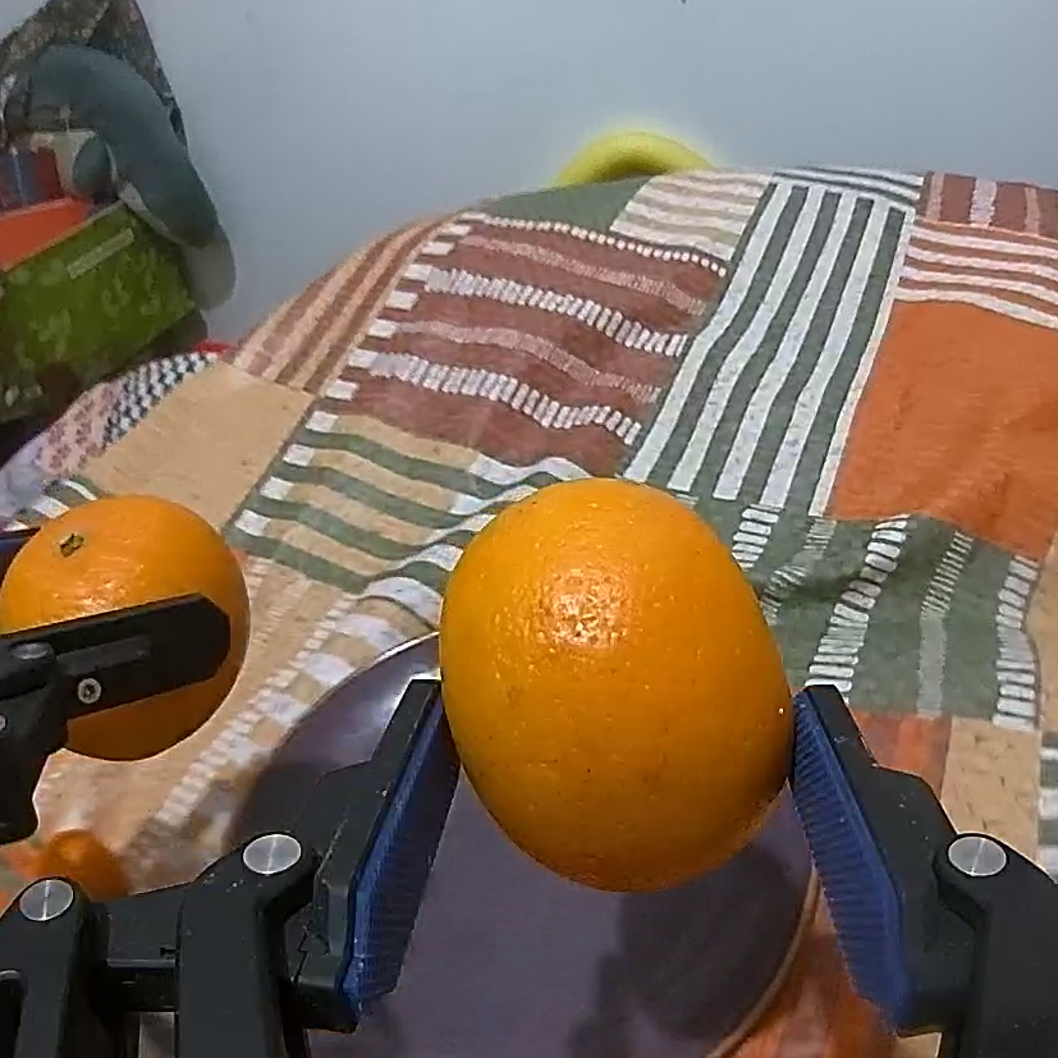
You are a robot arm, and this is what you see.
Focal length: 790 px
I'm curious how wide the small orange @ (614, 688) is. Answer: The small orange @ (614, 688): about 0.046 m.
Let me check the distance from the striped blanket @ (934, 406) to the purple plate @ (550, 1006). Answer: Best guess: 0.324 m.
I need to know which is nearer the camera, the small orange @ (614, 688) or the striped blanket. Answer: Should be the small orange.
